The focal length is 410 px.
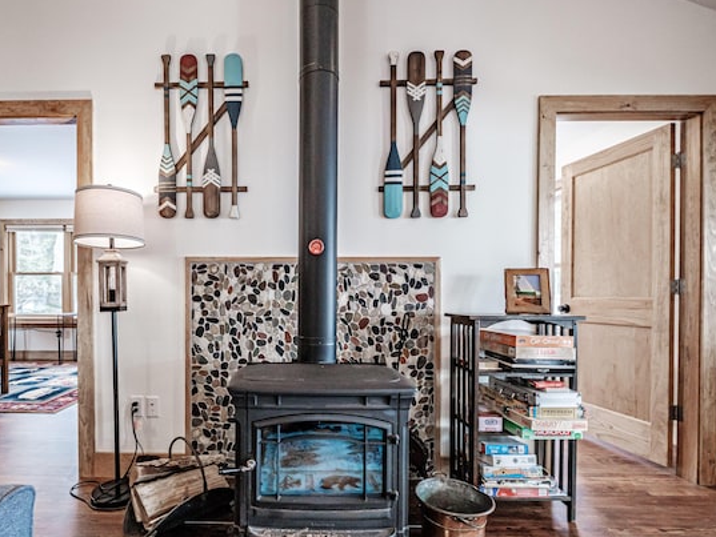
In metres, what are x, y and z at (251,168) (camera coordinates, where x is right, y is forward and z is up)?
(-0.59, 2.21, 0.54)

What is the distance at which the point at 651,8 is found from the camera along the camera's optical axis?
2278mm

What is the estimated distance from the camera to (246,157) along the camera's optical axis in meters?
2.21

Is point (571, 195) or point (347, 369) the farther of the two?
point (571, 195)

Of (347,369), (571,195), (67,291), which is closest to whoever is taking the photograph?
(347,369)

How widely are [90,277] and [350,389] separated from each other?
1.69 meters

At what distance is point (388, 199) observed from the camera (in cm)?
220

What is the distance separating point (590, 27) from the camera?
2274 millimetres

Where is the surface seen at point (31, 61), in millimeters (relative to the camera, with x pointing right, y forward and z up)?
(-1799, 2163, 1137)

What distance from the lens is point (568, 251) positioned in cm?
305

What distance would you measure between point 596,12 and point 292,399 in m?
2.51

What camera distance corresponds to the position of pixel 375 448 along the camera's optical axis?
5.08 feet

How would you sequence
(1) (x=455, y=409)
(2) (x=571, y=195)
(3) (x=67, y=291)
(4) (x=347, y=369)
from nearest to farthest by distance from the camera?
(4) (x=347, y=369), (1) (x=455, y=409), (2) (x=571, y=195), (3) (x=67, y=291)

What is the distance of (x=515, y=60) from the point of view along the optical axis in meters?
2.25

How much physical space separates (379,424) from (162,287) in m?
1.43

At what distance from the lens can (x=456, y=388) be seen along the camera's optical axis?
6.96ft

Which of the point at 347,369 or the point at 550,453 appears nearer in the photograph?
the point at 347,369

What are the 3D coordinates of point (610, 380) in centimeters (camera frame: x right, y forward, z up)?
(166, 281, -74)

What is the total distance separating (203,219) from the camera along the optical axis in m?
2.20

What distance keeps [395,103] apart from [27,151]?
369 centimetres

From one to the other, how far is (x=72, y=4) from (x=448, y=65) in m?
2.08

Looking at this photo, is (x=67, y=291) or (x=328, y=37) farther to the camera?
(x=67, y=291)

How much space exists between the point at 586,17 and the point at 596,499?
250 centimetres
